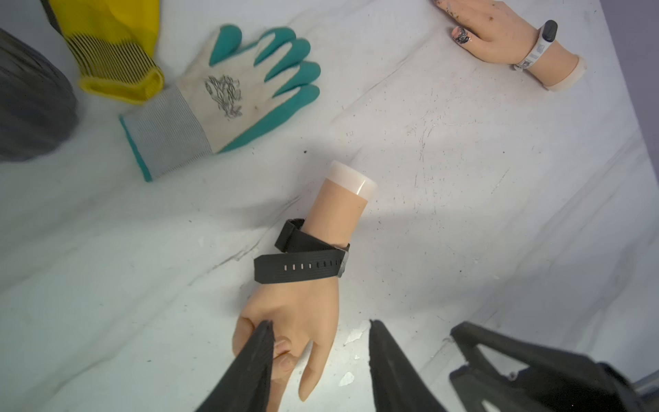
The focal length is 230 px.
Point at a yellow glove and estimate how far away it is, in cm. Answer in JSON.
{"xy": [108, 30], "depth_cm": 23.5}
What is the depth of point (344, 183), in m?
0.211
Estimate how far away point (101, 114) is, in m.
0.239
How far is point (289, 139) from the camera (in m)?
0.279
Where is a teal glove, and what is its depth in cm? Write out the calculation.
Pixel: (241, 90)
Edges: (130, 144), (308, 43)
Size in the image = √((308 − 130)² + (144 − 43)²) = 205 px
Real size ≈ 21.8 cm
Depth = focal length × real size ÷ size in the image = 230 × 21.8 ÷ 205 = 24.5 cm
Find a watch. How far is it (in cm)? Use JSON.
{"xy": [310, 259], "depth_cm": 19.1}
